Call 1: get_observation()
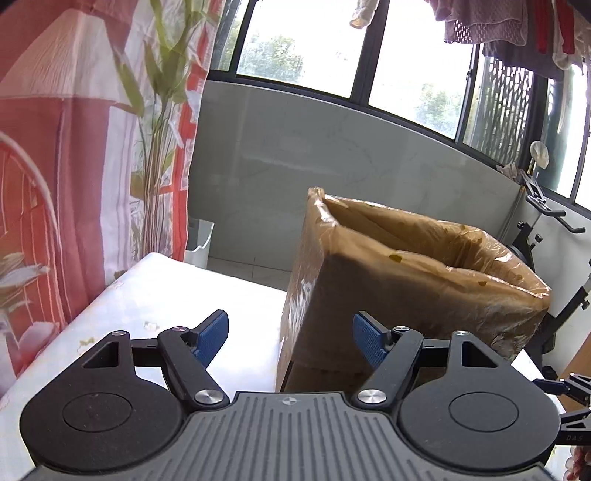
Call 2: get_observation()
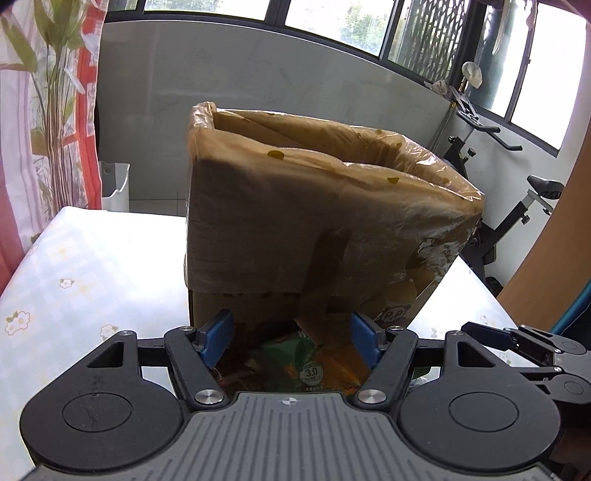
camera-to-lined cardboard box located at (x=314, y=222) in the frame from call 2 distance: 0.20 m
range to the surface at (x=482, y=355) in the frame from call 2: 0.07 m
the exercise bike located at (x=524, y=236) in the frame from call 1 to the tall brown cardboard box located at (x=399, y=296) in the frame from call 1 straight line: 1.67 m
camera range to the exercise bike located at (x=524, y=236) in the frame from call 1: 1.22 m
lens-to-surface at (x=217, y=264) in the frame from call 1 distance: 1.54 m
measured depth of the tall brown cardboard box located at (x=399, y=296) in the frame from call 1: 0.20 m
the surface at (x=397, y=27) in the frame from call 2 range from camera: 1.29 m
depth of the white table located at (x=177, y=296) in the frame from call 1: 0.44 m
